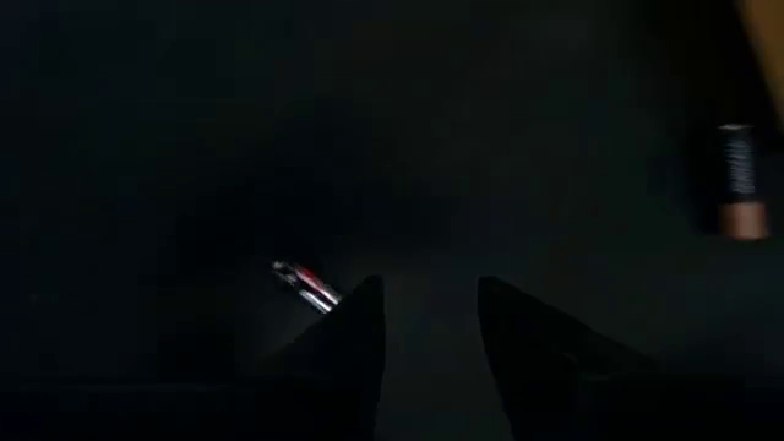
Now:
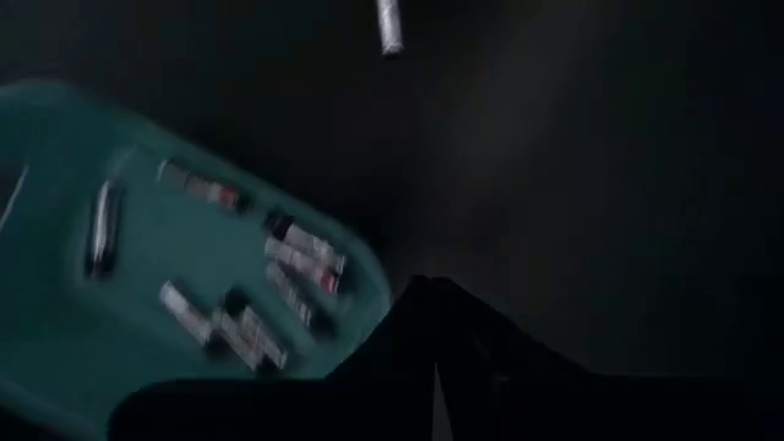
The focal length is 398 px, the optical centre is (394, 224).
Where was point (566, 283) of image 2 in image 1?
out of view
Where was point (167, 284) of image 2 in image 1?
out of view
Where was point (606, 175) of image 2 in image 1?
out of view
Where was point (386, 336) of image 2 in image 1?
on the gripper
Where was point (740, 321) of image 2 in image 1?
out of view
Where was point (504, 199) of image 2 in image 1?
out of view
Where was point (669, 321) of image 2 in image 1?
out of view
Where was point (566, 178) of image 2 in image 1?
out of view
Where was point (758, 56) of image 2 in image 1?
out of view
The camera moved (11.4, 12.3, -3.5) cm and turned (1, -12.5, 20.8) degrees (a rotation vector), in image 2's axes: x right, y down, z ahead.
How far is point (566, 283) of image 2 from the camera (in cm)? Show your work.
Match in image 1: out of view, so can't triangulate
Depth ≈ 20.2 cm
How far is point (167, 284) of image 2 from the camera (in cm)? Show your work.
Match in image 1: out of view, so can't triangulate
Depth ≈ 19.0 cm
